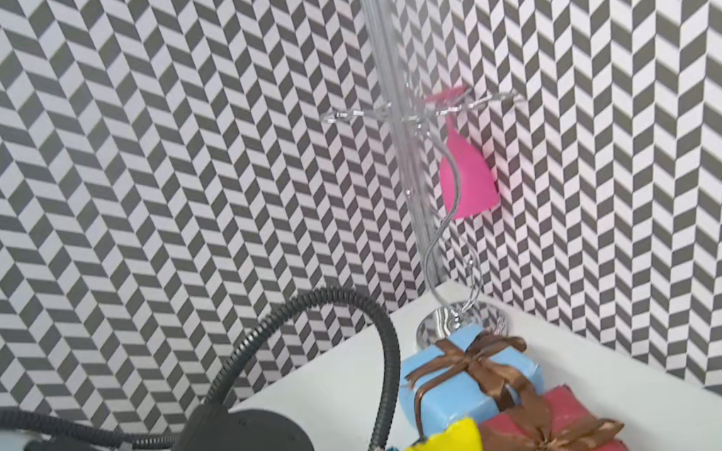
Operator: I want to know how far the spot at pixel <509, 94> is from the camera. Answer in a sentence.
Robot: The distance between the lens and the spot at pixel <509, 94> is 24.5 inches.
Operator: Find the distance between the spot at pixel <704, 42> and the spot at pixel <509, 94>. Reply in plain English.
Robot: Straight-line distance, the spot at pixel <704, 42> to the spot at pixel <509, 94>: 9.3 inches.
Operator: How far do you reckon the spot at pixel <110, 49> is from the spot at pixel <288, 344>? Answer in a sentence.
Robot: The spot at pixel <288, 344> lies at a distance from the spot at pixel <110, 49> of about 17.6 inches.
